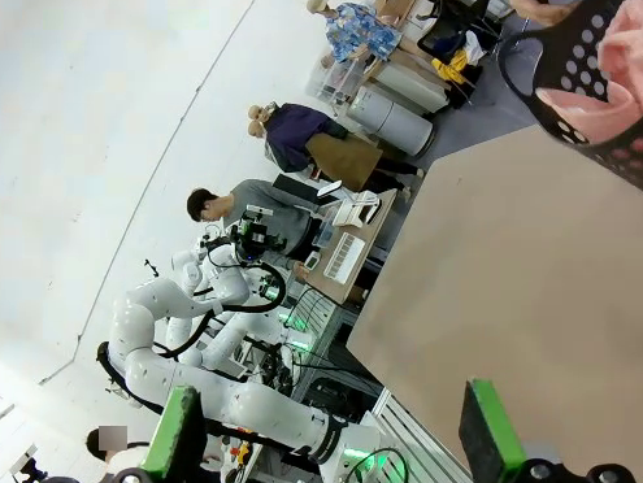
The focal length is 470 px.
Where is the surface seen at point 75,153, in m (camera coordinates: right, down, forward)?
(-2.122, -0.784, 3.658)

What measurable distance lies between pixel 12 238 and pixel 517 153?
418.4cm

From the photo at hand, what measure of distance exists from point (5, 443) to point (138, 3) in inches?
147.34

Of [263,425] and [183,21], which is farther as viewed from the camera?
[183,21]

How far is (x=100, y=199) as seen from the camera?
3764 millimetres

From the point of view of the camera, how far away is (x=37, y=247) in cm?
366.7

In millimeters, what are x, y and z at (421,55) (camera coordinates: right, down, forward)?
(863, -1616, 3796)

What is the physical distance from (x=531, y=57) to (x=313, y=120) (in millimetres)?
1761

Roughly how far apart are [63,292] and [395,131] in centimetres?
327.9

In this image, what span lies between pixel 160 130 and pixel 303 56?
1405 mm

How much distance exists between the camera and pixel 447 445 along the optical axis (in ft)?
2.090

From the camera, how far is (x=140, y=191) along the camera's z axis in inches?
150.59

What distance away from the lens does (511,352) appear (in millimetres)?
614

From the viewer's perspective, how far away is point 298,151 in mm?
3667

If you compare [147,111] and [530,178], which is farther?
[147,111]

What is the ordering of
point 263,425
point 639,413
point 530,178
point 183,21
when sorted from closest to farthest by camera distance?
1. point 639,413
2. point 530,178
3. point 263,425
4. point 183,21

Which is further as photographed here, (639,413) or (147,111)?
(147,111)

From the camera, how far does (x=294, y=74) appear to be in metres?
3.975

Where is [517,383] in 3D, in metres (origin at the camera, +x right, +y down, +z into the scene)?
(0.261, 0.186, 0.567)

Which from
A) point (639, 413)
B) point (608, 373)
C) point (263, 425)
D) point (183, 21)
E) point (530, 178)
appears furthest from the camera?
point (183, 21)

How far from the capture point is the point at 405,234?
126.2cm

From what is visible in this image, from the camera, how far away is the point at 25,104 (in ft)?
11.391

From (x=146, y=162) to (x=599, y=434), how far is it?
3955 mm
